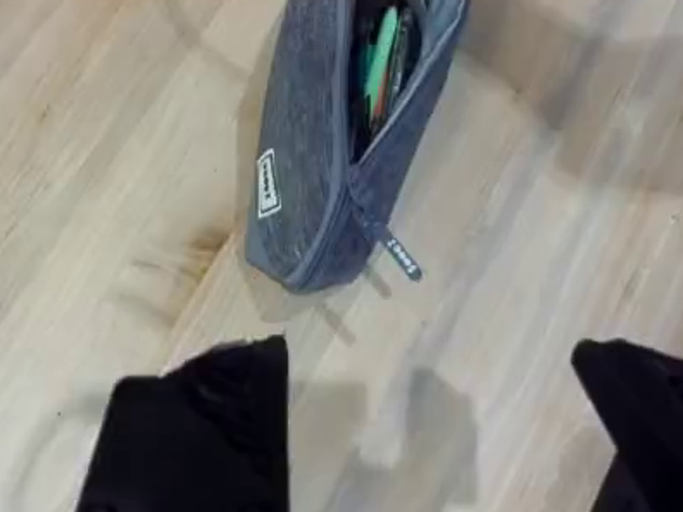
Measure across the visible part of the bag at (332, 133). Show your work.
Physical size ≈ 9.5 cm
Edges: (261, 121), (416, 148)
Apparent size = sqrt((416 - 261)^2 + (148 - 121)^2) = 157 px
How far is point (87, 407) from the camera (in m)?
0.382
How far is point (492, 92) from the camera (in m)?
0.445
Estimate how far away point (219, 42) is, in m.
0.433
